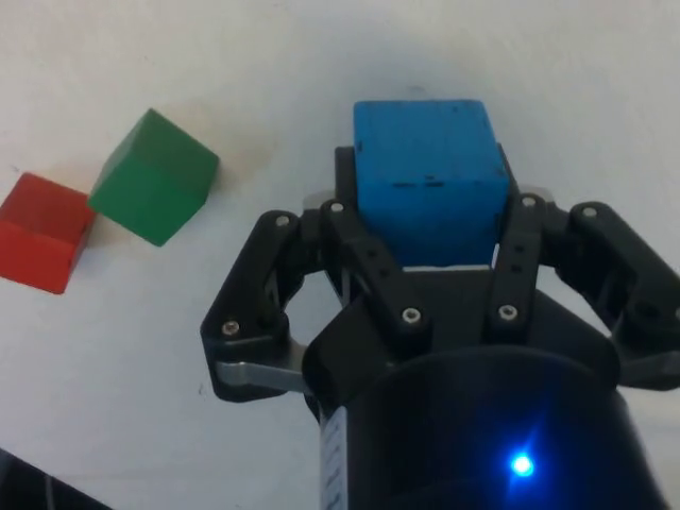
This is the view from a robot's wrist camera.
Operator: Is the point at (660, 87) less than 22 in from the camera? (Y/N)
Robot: Y.
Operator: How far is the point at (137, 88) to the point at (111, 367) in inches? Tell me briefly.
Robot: Roughly 10.6 in.
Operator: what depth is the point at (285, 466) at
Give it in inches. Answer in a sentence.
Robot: That's 26.0 in.
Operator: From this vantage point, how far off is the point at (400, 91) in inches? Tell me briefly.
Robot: About 14.8 in.
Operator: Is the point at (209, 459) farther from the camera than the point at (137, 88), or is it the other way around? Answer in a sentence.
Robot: The point at (209, 459) is the more distant one.
